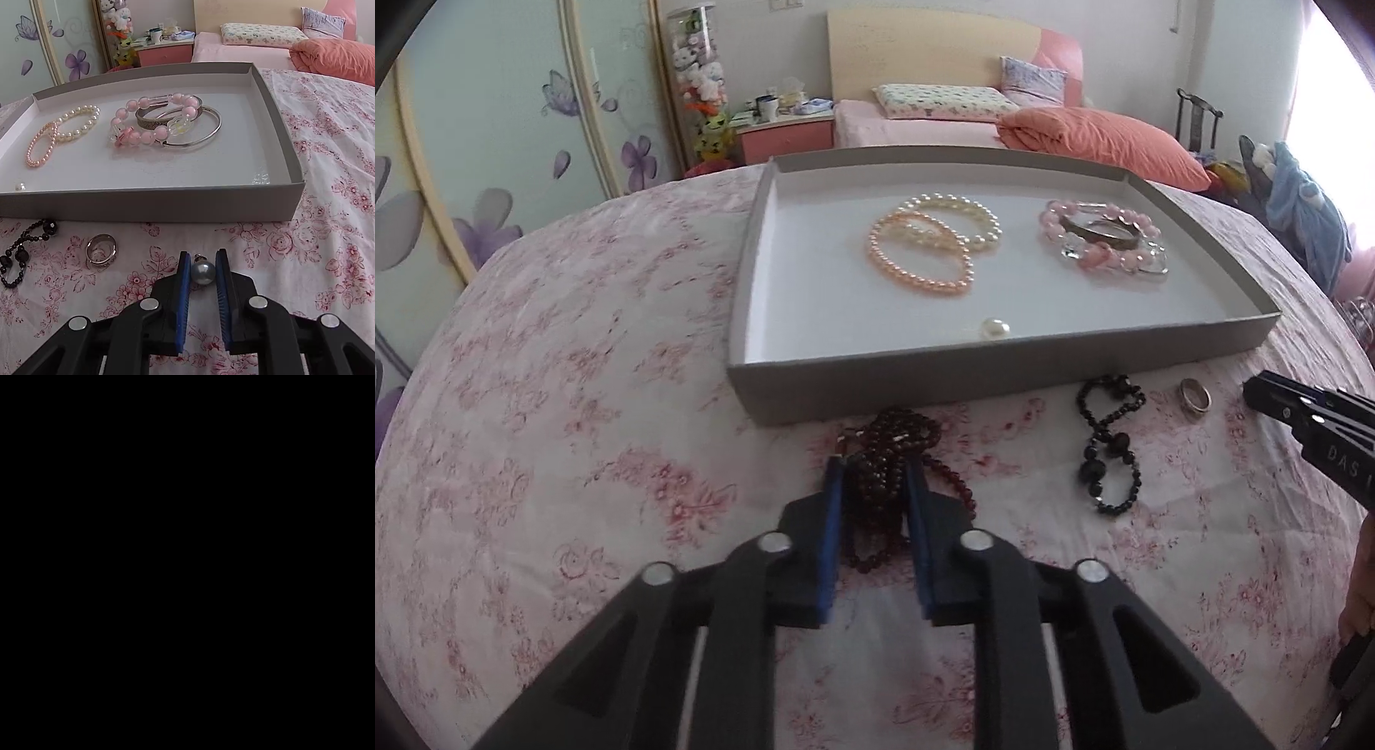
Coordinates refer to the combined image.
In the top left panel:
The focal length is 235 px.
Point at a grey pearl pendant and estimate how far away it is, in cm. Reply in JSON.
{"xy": [203, 273], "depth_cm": 11.5}
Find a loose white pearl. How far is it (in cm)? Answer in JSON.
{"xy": [20, 186], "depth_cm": 16.2}
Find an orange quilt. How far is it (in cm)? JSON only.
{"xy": [356, 59], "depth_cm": 74.8}
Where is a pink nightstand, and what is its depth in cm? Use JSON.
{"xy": [165, 52], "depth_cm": 156.3}
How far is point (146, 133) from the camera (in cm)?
18.4
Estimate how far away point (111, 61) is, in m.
1.901
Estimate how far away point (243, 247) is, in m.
0.133
